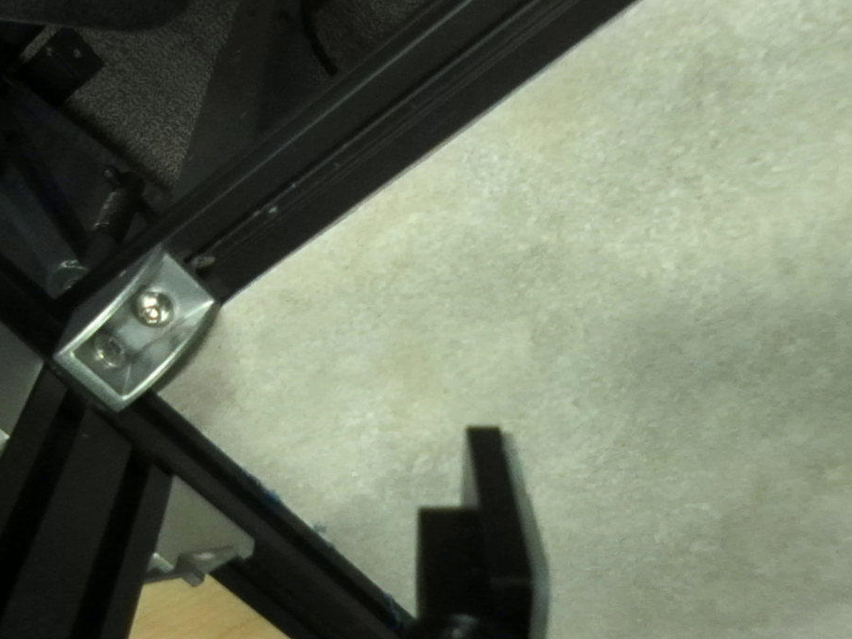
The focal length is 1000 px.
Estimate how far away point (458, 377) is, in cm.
24.5
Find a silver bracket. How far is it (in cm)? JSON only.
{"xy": [137, 326], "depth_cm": 22.6}
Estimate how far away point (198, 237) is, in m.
0.22
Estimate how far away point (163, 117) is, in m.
1.13
